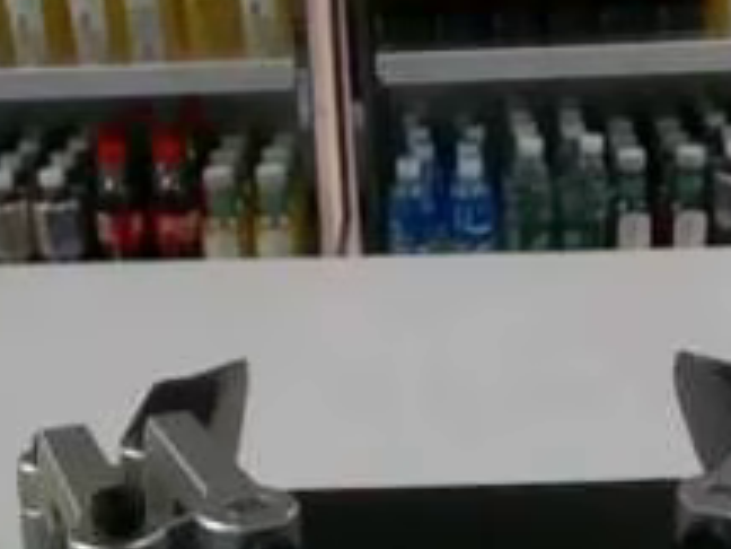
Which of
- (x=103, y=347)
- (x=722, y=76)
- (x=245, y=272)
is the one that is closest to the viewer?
(x=103, y=347)

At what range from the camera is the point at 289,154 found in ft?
5.142

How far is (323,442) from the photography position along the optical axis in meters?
0.480

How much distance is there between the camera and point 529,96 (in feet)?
5.482

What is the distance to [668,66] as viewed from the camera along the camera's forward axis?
1.405 metres

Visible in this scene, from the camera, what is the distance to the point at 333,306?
23.60 inches

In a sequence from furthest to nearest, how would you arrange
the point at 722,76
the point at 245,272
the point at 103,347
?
the point at 722,76, the point at 245,272, the point at 103,347

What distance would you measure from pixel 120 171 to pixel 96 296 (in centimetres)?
93.1

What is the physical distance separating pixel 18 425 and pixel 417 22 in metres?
1.029

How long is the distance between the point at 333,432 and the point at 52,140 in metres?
1.308

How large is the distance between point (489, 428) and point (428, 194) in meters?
1.030

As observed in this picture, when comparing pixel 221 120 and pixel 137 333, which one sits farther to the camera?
pixel 221 120

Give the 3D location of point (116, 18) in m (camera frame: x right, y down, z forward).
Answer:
(-0.312, -0.326, 1.454)

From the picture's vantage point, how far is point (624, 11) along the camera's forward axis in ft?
4.663

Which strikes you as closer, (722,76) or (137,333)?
(137,333)

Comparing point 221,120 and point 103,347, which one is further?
point 221,120

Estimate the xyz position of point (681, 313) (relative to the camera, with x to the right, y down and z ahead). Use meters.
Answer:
(0.164, 0.020, 0.567)

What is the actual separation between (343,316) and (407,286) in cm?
4.9

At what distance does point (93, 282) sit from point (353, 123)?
0.790 metres

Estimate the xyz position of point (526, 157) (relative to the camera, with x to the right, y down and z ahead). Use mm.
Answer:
(213, -154, 1460)

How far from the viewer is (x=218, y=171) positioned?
1521 millimetres

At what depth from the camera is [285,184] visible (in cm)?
151.1

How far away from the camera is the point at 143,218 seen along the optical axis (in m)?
1.536
